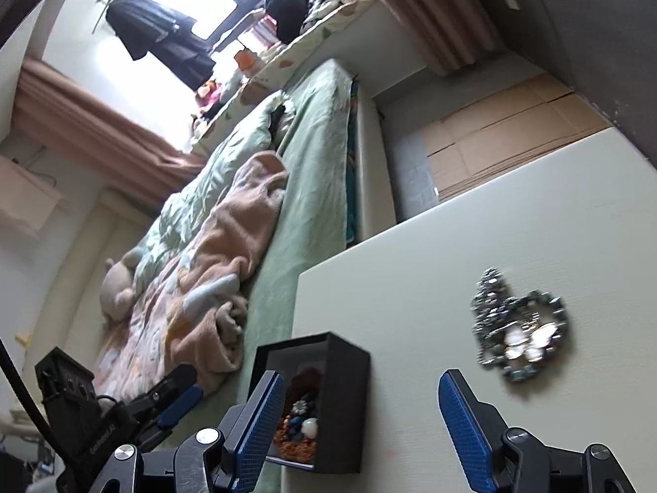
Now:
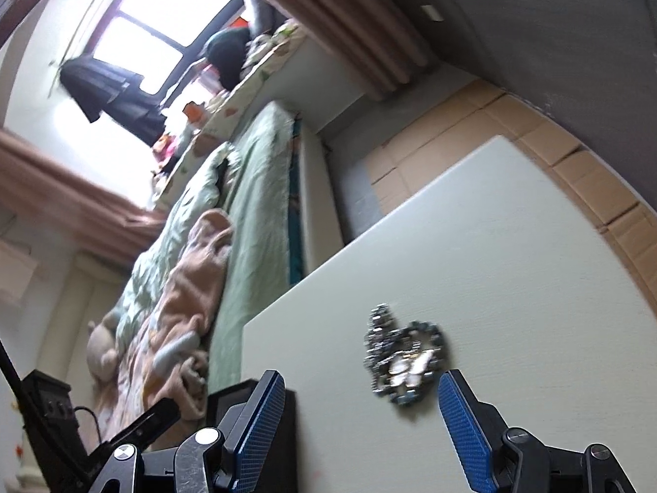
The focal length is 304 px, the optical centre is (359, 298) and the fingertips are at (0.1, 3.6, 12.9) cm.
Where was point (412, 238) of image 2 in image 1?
[526, 206]
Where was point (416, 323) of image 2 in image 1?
[536, 293]
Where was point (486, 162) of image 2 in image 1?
[600, 148]
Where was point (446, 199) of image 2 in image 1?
[559, 175]
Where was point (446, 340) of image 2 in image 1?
[568, 316]
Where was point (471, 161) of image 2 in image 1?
[583, 145]
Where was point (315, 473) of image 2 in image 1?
[388, 452]
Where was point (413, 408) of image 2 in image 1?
[525, 386]
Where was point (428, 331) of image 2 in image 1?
[551, 303]
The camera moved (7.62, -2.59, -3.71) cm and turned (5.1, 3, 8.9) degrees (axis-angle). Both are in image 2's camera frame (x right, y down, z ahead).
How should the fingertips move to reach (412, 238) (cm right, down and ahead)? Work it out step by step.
Match in image 1: (526, 206)
Lens distortion: too large to triangulate
Depth by eye: about 29.3 cm
Right of the camera: about 5.3 cm
Down from the camera: about -6.0 cm
From the fingertips = (right, down, depth) - fingertips = (5.3, -6.0, 29.3) - (0.1, 3.6, 12.9) = (5.2, -9.6, 16.4) cm
Would the fingertips close on that exact spot? no
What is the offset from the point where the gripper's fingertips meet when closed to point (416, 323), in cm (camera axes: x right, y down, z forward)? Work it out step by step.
Match in image 1: (536, 293)
Lens distortion: too large to triangulate
Depth by eye: about 24.8 cm
Right of the camera = (x - centre x) * depth / focal length = (416 - 359) * 24.8 / 304 = 4.7 cm
Down from the camera = (y - centre y) * depth / focal length = (323 - 298) * 24.8 / 304 = 2.0 cm
From the fingertips = (right, down, depth) - fingertips = (4.7, 2.0, 24.8) - (0.1, 3.6, 12.9) = (4.6, -1.6, 11.9) cm
Would the fingertips close on that exact spot? no
